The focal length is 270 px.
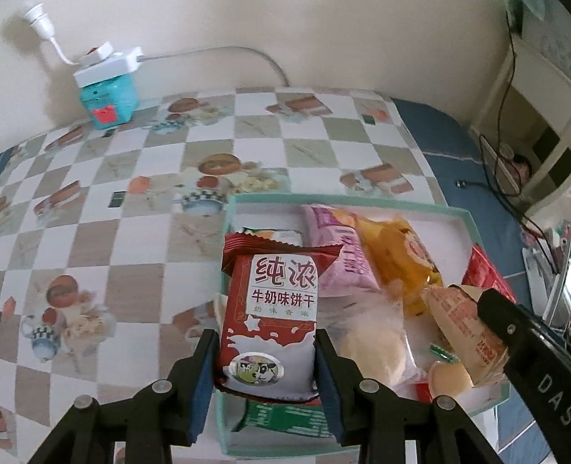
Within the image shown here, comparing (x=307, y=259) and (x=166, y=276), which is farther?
(x=166, y=276)

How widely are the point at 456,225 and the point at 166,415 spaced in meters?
0.36

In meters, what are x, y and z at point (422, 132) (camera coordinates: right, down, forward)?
(0.246, -0.184, 0.411)

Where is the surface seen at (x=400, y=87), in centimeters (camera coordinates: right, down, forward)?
(23.7, -30.0, 45.3)

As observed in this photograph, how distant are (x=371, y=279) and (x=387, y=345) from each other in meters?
0.06

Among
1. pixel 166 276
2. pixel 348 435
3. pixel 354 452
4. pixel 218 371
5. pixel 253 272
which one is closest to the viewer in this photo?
pixel 348 435

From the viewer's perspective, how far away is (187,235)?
26.0 centimetres

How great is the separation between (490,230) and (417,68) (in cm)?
33.5

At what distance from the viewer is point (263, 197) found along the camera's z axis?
26.0 cm

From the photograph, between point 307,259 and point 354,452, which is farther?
point 354,452

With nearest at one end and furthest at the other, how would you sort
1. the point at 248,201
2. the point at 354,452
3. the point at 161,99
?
the point at 354,452, the point at 248,201, the point at 161,99

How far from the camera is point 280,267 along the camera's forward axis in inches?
4.57

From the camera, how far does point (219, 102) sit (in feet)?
1.29

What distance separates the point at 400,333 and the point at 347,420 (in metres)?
0.15

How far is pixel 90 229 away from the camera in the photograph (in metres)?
0.25

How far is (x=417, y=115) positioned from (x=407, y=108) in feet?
0.08

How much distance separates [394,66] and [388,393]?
540 millimetres

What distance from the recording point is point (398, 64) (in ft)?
1.34

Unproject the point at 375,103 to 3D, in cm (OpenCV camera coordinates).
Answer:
(16.3, -23.3, 42.3)

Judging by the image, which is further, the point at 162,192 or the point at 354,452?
the point at 162,192

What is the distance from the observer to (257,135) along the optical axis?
0.35m

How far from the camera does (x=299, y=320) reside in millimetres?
104

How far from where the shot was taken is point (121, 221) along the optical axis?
26.4 centimetres
